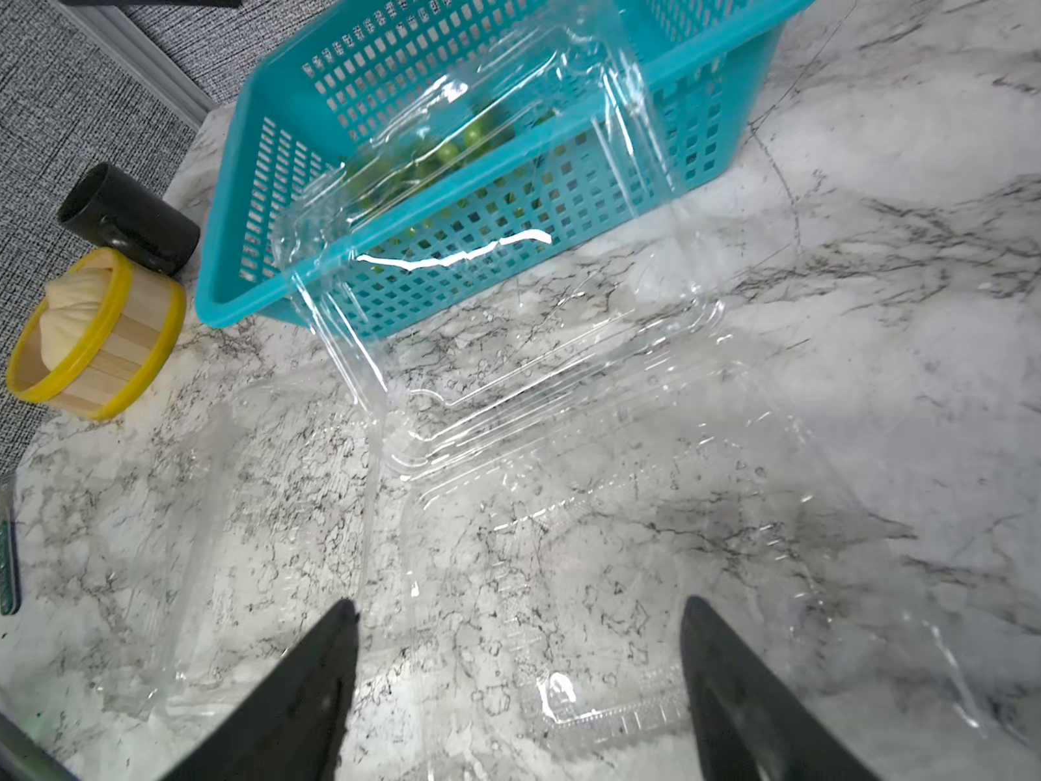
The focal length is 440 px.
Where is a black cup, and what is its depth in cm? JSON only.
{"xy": [112, 213], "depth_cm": 46.1}
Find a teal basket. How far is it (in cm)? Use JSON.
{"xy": [367, 55], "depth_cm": 36.1}
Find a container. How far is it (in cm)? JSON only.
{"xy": [120, 353], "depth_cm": 43.5}
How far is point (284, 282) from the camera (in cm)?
23.3
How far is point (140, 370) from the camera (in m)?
0.453
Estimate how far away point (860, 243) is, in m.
0.224
